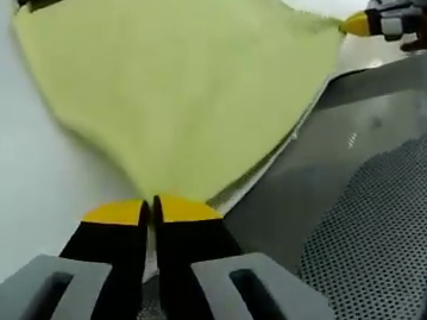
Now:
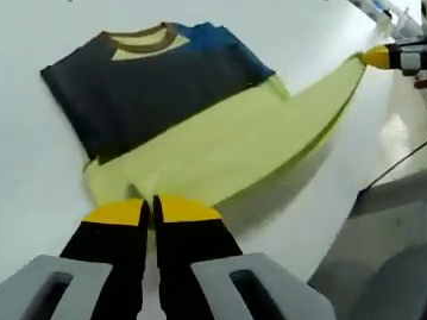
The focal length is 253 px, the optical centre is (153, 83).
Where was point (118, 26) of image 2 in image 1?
out of view
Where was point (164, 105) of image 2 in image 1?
out of view
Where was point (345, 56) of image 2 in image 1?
out of view
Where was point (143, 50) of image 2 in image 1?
out of view
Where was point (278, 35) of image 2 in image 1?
out of view
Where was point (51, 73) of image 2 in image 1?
out of view
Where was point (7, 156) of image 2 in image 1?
out of view
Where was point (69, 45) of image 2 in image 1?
out of view
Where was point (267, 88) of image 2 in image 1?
out of view
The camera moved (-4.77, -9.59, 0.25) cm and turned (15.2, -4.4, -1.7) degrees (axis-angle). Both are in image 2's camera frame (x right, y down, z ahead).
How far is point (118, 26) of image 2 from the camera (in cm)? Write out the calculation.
In image 1: out of view, so can't triangulate
Depth by eye ≈ 43.3 cm
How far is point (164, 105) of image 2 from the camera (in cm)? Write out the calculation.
In image 1: out of view, so can't triangulate
Depth by eye ≈ 31.3 cm
